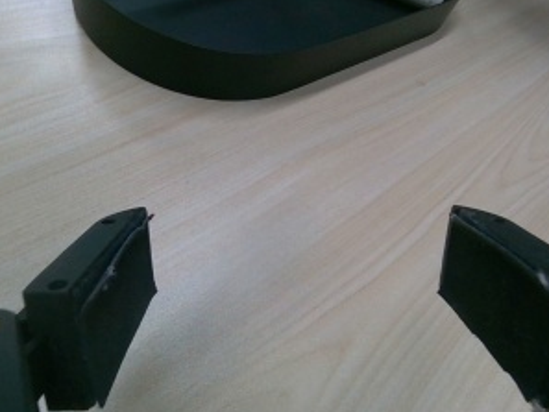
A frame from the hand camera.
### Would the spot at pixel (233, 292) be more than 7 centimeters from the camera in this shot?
yep

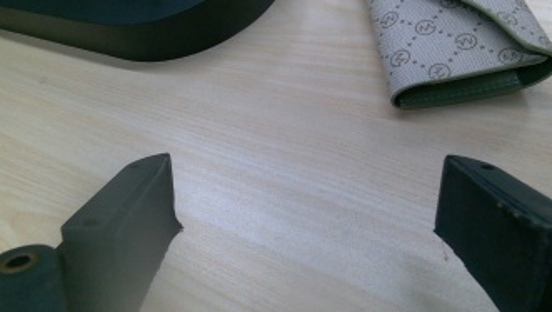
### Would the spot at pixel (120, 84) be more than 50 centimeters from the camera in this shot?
nope

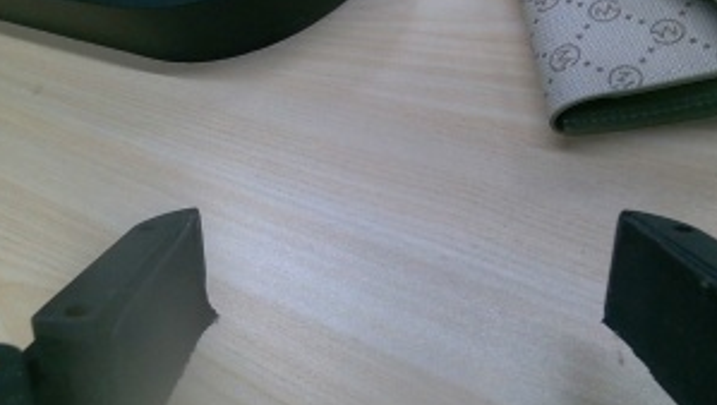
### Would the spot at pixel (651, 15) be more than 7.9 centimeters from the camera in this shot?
yep

